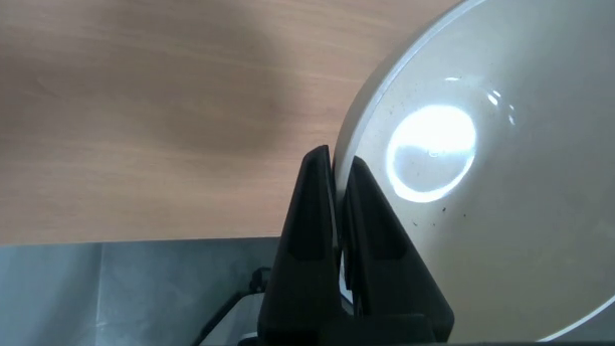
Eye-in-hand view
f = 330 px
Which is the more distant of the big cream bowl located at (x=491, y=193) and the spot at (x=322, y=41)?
The spot at (x=322, y=41) is further.
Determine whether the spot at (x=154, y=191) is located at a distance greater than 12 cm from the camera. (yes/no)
Yes.
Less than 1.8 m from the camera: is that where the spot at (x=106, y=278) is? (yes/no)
Yes.
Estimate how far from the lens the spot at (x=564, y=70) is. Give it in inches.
Maybe 5.5 in.
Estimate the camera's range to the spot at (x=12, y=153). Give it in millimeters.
About 212 mm from the camera.
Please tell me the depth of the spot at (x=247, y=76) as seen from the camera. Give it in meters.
0.288 m.
